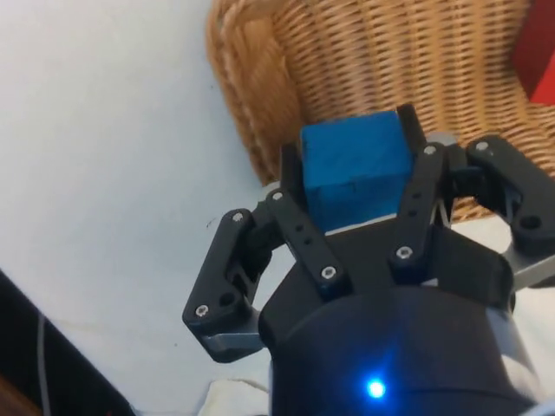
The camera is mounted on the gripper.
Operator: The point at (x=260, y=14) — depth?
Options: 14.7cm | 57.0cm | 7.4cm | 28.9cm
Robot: 28.9cm
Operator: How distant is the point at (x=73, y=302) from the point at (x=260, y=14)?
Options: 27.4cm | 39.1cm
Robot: 39.1cm
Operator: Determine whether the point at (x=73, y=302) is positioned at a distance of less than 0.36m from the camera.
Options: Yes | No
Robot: No
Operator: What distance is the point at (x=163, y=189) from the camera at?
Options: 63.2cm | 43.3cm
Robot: 43.3cm
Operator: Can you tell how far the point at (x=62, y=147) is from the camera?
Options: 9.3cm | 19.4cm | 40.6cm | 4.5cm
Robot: 40.6cm
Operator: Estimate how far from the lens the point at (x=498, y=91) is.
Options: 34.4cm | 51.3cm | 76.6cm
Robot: 34.4cm
